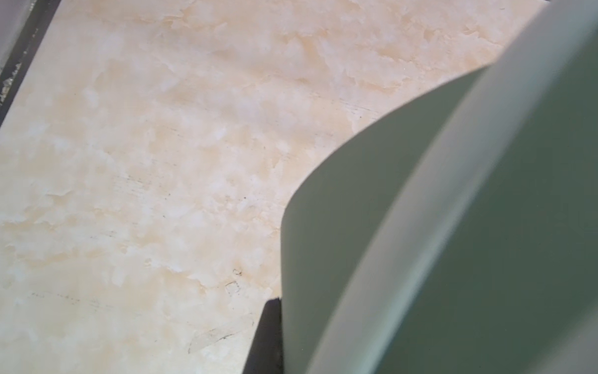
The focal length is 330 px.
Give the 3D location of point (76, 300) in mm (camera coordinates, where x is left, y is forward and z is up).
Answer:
(224, 348, -104)

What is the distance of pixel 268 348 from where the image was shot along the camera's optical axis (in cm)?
7.8

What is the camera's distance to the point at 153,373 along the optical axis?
35.6 cm

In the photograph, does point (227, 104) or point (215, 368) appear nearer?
point (215, 368)

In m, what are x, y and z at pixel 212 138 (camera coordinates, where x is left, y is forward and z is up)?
(0.102, 0.386, 0.055)

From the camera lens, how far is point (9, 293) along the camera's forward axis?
33.8 cm

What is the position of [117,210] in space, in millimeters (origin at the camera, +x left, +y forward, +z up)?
(196, 362, -22)

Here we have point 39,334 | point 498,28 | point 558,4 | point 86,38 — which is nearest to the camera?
point 558,4

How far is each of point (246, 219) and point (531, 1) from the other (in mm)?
525

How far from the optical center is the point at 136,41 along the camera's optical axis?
38.0 centimetres

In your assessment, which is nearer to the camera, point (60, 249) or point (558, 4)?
point (558, 4)

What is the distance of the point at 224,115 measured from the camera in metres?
0.391

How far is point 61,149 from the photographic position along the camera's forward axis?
0.356 meters

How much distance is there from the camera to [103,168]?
0.362 meters

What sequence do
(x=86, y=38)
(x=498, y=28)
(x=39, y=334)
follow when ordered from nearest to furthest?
(x=39, y=334) → (x=86, y=38) → (x=498, y=28)

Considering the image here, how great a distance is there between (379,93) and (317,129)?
0.320 feet

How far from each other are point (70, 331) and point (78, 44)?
0.292m

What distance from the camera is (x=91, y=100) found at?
1.199 feet

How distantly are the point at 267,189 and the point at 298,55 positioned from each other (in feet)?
0.547

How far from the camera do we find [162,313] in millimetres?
361

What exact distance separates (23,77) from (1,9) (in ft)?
0.312

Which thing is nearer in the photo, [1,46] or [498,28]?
[1,46]

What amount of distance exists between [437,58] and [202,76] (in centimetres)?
32.0
